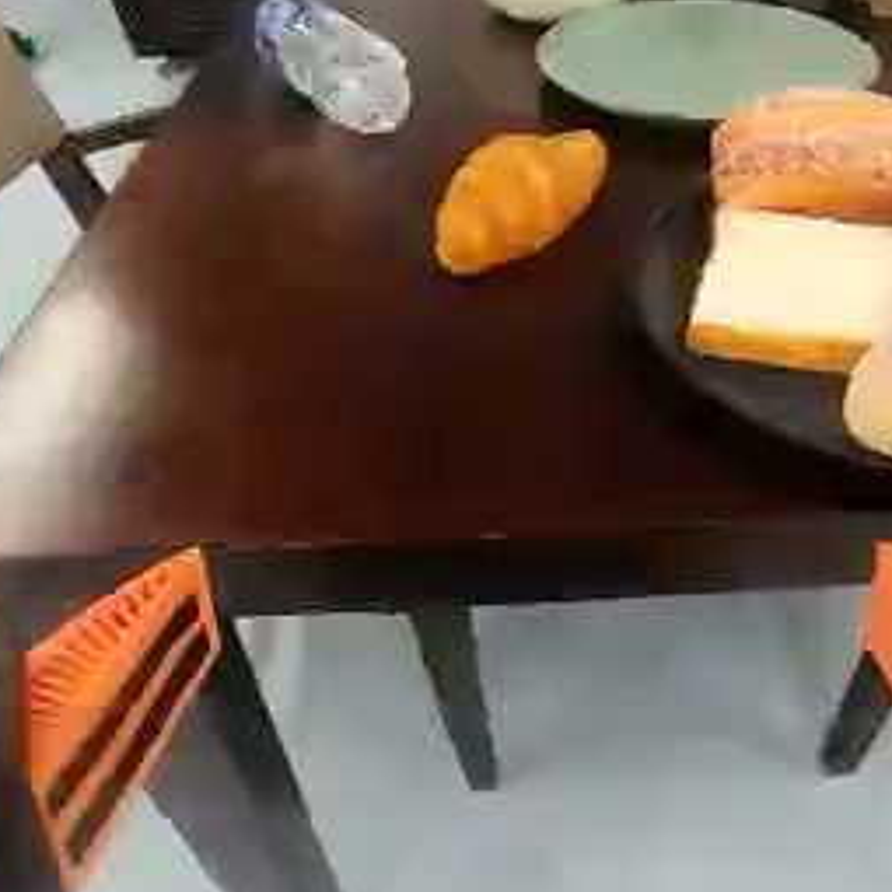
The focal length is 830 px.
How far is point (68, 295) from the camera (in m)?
0.411
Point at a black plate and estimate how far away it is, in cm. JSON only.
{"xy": [792, 404], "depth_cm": 34.5}
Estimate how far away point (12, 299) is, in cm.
166.3
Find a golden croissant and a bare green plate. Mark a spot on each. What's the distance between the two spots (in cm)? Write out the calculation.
Golden croissant: at (519, 194), depth ≈ 42.5 cm
Bare green plate: at (690, 57), depth ≈ 64.5 cm
Difference in the image plane ≈ 20.5 cm
Depth difference = 64.5 − 42.5 = 22.0 cm
Straight-line distance = √(difference in the image plane² + depth difference²) = √(20.5² + 22.0²) = 30.1 cm
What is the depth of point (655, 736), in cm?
97.0
